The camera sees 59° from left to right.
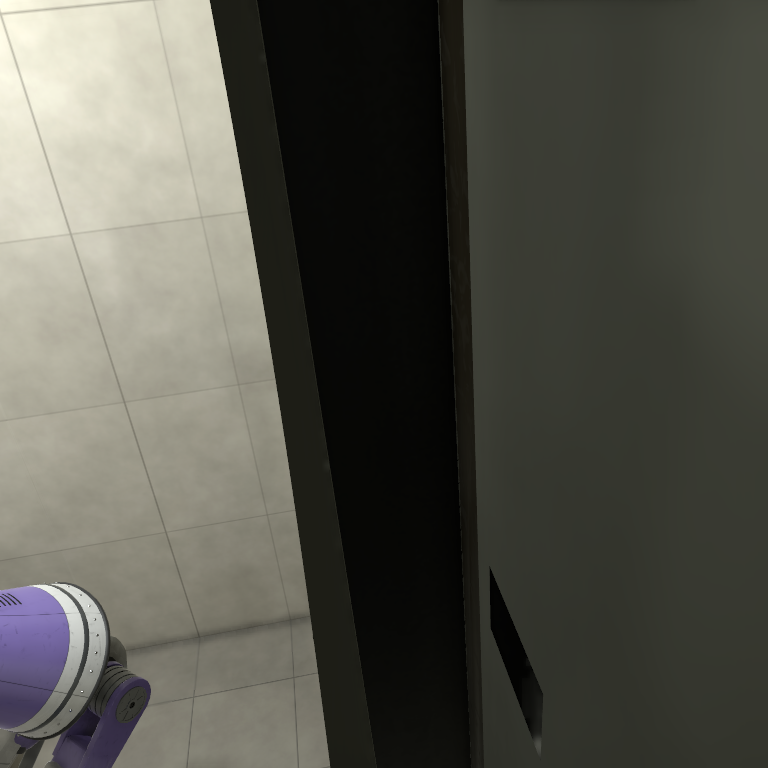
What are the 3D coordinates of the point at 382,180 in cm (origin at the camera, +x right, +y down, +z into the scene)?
(-0.1, -17.7, 59.3)

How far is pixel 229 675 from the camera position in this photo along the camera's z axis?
6.861 feet

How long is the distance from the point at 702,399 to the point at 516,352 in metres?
0.223

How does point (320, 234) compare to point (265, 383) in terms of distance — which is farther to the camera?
point (265, 383)

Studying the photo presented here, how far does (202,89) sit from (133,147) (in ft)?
0.657

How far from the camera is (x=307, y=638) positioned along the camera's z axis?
7.179 ft

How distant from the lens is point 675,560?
0.291 m

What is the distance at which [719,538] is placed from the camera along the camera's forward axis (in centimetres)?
25.5

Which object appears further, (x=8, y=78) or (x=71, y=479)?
(x=71, y=479)

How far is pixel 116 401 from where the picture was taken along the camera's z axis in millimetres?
1789

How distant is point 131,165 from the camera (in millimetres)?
1525

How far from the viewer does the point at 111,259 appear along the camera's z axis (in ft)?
5.298

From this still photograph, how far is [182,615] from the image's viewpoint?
2.175m

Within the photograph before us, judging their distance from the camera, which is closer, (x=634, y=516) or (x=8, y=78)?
(x=634, y=516)

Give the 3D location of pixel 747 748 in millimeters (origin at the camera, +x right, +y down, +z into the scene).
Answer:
(137, 138, 258)

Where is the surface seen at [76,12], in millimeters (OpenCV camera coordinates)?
(-619, -748, 1374)

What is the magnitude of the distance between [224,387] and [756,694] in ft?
5.489

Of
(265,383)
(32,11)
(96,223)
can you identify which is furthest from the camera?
(265,383)

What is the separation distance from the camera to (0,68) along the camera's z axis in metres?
1.398

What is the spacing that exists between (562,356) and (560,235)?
0.068 metres

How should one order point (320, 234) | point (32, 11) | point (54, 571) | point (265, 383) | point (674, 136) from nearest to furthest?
point (674, 136) < point (320, 234) < point (32, 11) < point (265, 383) < point (54, 571)

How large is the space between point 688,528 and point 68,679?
1.161 m

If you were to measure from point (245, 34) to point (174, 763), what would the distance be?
7.125 feet
